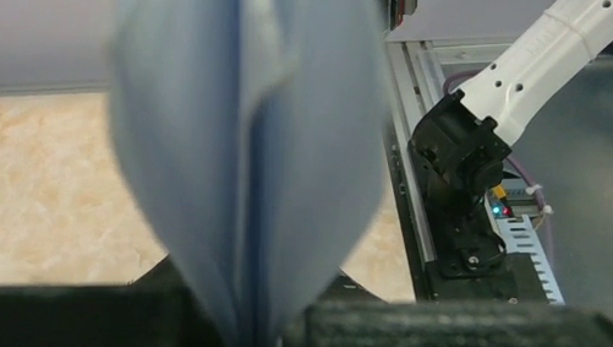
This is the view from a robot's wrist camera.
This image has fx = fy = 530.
* **farther target (the sheets seen at [250, 104], the point at [540, 96]):** point at [540, 96]
* **the point at [92, 104] distance to camera (centimeters):** 77
* **line length the sheets seen at [250, 104] to the point at [398, 167] (centimeters):** 64
* **camera proximity the point at [453, 21] vs the point at [439, 227]:** point at [439, 227]
* **sensor-to-point at [144, 54] distance (centimeters):** 7
* **nearest pick (the point at [398, 167], the point at [218, 178]):** point at [218, 178]
* **d(the point at [144, 54], the point at [439, 227]) (centimeters):** 59
* **direct distance the point at [218, 178]–the point at [453, 21] (centimeters):** 83
